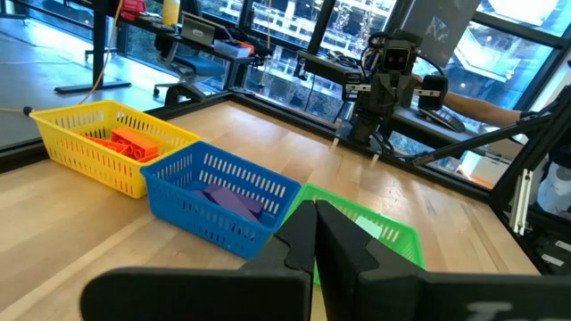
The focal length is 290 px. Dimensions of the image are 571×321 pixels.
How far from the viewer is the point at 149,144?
15.12 inches

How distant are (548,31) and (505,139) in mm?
3338

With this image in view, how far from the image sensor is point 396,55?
564mm

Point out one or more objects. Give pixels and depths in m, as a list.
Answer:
- blue basket [204, 214]: 0.299 m
- yellow basket [85, 162]: 0.324 m

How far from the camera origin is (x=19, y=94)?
2.221 meters

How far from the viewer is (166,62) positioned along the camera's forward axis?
3016mm

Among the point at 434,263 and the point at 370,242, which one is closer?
the point at 370,242

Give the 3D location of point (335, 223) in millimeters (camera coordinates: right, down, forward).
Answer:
(13, 17, 82)

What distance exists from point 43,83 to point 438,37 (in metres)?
3.114

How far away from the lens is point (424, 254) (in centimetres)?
43.0

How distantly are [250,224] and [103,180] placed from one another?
0.186 meters

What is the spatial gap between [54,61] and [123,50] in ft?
2.876

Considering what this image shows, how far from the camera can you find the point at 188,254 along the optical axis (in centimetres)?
29.1

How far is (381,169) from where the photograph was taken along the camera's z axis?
695mm

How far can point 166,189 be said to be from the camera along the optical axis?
297mm

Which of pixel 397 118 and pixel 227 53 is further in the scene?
pixel 227 53

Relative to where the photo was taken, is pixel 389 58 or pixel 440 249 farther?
pixel 389 58

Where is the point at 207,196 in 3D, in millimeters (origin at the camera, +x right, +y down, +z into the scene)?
(-102, 42, 363)
